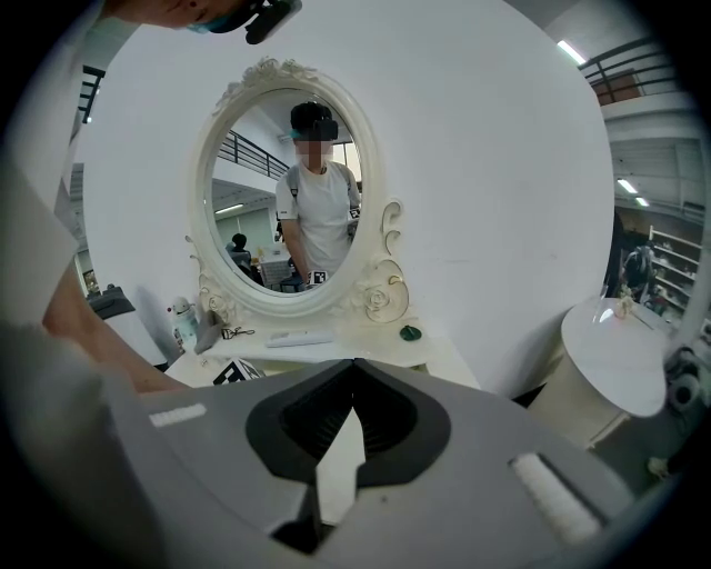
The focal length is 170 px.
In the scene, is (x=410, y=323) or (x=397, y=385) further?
(x=410, y=323)

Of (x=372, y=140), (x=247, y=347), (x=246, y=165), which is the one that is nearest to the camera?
(x=372, y=140)

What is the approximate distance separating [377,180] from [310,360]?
1.398 feet

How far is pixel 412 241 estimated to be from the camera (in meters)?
0.41

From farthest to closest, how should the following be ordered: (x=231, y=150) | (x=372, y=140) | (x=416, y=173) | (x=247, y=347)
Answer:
(x=231, y=150) > (x=247, y=347) > (x=416, y=173) > (x=372, y=140)

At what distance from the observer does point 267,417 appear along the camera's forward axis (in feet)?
0.15

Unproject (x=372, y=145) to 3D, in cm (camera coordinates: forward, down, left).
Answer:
(29.9, -28.5, -3.9)

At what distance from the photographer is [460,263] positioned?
0.42m

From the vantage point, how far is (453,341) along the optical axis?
508 mm

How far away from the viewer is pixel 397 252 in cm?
38.8

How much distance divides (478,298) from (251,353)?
67.3cm

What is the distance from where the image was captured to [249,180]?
3421 mm

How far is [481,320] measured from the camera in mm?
482

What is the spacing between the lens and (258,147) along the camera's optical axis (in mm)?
3412

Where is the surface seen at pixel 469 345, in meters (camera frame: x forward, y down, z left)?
(0.516, 0.236, -0.415)

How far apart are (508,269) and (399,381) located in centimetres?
58.6

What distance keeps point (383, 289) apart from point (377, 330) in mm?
119

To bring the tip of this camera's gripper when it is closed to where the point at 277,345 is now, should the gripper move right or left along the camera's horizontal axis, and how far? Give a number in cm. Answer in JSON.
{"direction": "left", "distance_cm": 19.4}

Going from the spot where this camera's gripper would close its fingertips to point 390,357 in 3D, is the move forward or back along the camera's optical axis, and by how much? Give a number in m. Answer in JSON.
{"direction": "forward", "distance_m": 0.245}

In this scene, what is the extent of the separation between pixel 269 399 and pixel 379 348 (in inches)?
13.99

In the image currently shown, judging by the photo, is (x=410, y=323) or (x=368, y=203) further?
(x=410, y=323)

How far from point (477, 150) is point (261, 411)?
22.85 inches

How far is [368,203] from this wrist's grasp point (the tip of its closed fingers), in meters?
0.32

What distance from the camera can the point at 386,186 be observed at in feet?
1.10

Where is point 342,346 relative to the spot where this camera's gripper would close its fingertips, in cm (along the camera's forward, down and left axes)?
(29.2, 11.1, 2.2)

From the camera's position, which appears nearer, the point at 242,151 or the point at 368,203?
the point at 368,203

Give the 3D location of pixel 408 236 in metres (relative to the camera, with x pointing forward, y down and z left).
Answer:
(0.400, -0.108, -0.134)
